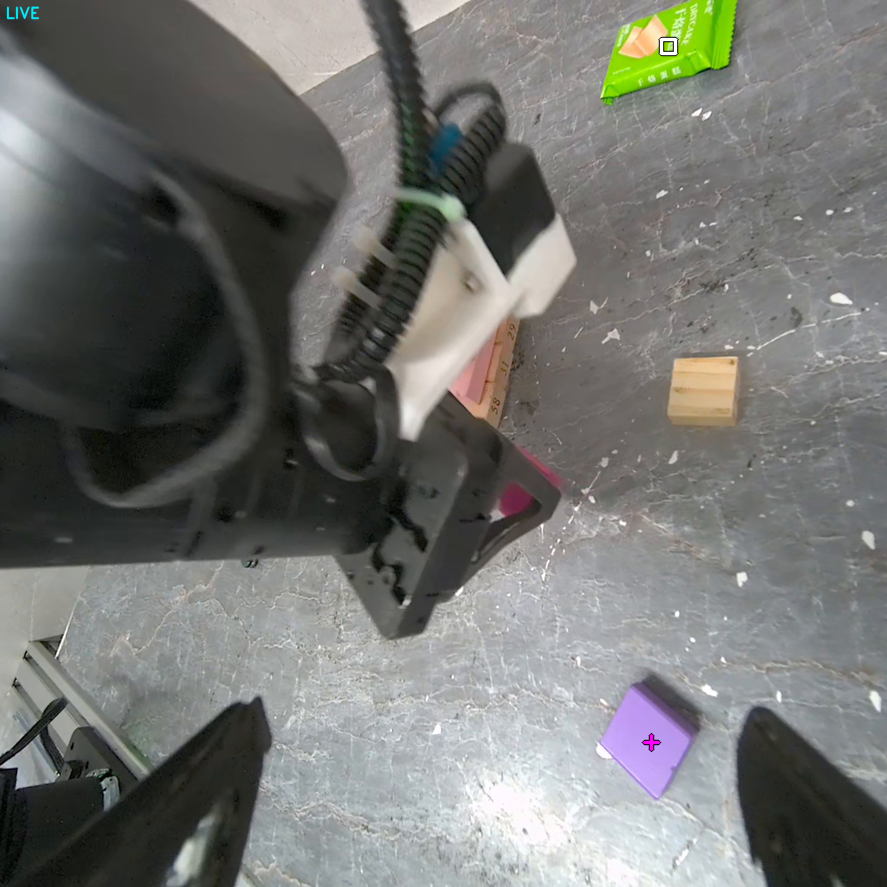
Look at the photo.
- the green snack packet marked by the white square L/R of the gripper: right
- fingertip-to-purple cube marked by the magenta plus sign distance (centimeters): 15
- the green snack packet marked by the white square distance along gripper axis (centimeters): 32
